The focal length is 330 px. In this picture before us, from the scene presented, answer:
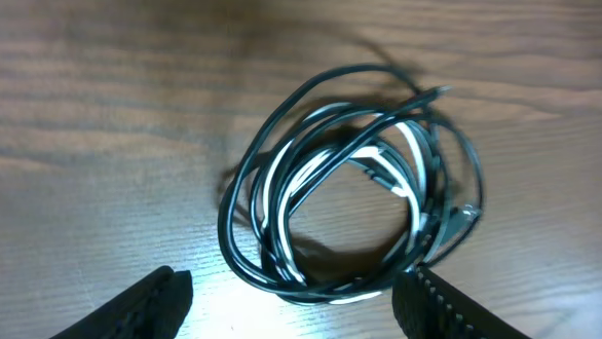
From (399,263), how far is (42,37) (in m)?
0.258

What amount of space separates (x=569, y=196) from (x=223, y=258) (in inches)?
11.93

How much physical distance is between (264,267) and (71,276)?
0.114 metres

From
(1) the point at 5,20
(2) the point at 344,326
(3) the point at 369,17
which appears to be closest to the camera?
(1) the point at 5,20

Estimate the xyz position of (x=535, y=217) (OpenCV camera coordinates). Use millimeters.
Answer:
(203, 41, 290)

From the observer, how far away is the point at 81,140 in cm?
18.6

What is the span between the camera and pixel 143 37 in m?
0.189

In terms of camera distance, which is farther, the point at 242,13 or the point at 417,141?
the point at 417,141

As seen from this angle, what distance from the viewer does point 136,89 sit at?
19.1cm

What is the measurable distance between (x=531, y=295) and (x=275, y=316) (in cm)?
23.4

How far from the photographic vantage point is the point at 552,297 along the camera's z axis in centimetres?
30.7

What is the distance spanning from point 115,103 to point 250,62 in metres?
0.083

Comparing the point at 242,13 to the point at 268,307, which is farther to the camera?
the point at 268,307

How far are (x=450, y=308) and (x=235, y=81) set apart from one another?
174mm

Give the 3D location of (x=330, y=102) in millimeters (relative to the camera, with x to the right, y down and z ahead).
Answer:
(20, -45, 225)

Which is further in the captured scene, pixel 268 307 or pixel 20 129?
pixel 268 307

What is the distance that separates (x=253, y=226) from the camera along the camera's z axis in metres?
0.208

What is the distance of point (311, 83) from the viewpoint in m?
0.220

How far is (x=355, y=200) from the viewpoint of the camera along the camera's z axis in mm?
239

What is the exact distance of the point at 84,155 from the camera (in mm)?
187

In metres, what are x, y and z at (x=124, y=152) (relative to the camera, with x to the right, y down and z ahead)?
(-0.104, -0.010, 0.193)

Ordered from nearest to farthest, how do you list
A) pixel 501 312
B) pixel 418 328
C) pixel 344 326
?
1. pixel 418 328
2. pixel 344 326
3. pixel 501 312

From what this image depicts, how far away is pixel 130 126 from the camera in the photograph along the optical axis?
192mm
